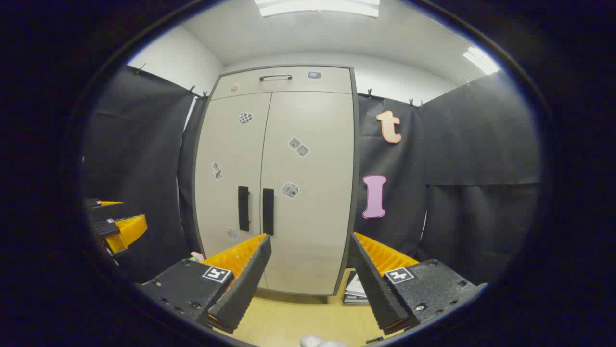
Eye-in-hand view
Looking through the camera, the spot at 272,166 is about 41 centimeters away.
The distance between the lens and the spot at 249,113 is 42 centimeters.
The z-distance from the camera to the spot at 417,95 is 98 centimeters.
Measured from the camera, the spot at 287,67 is 43 centimeters away.
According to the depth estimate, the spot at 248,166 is 41 centimeters from the camera.
